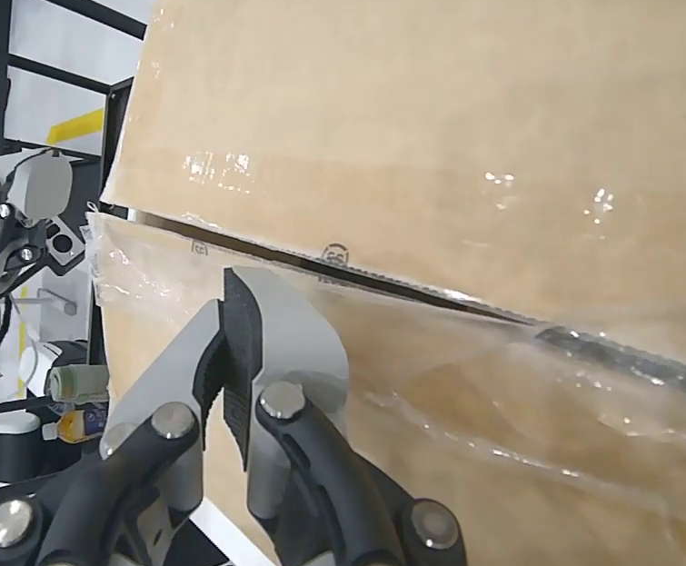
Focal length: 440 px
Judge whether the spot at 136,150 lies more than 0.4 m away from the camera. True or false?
false
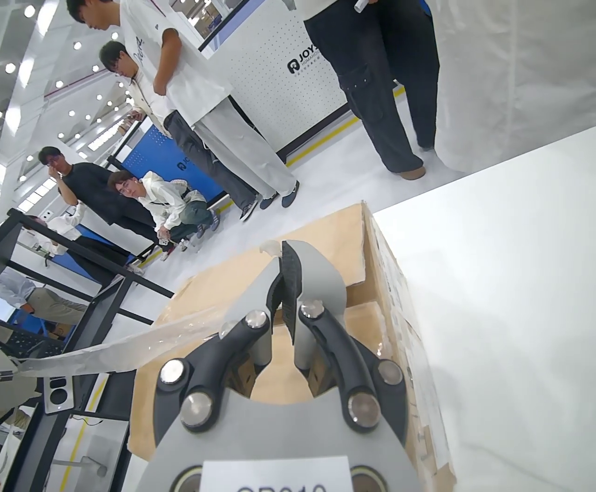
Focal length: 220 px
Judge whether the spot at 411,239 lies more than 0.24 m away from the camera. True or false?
true
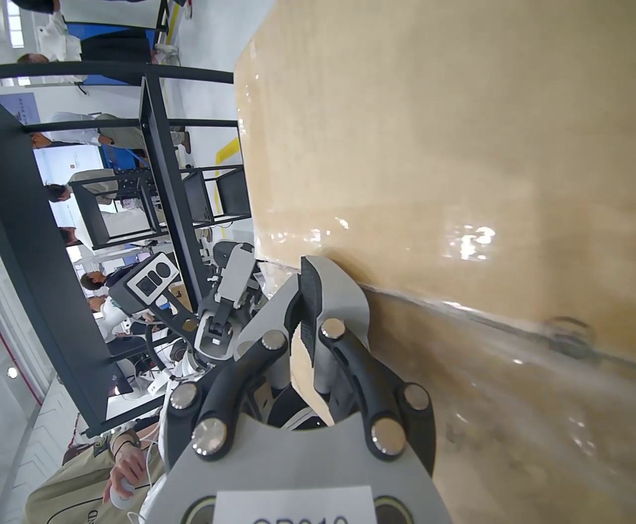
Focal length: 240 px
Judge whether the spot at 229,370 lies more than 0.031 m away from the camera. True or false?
true
